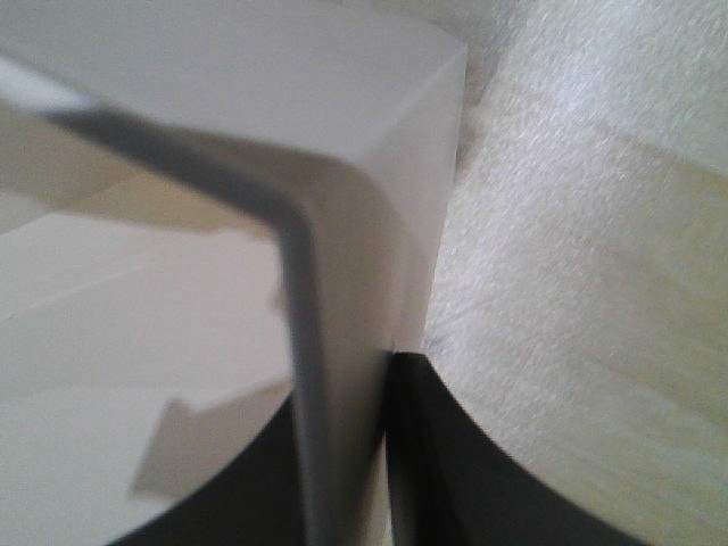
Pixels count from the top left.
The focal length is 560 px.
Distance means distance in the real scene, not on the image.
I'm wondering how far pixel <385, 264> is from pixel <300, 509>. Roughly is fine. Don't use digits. Thirty-eight millimetres
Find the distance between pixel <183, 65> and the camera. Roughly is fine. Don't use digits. Seventy-nine millimetres
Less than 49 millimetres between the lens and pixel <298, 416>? No
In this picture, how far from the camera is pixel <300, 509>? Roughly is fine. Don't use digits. Sixty-five millimetres
